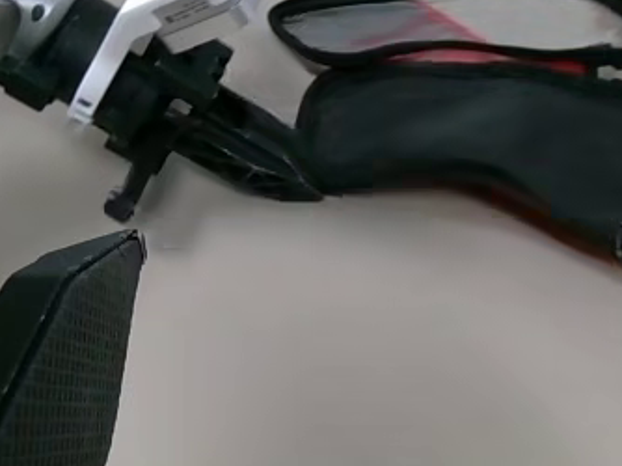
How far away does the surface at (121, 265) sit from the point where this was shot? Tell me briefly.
About 9.6 centimetres.
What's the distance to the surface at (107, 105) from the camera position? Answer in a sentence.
The camera is 31.9 centimetres from the surface at (107, 105).
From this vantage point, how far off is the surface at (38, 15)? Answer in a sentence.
That's 30.2 centimetres.
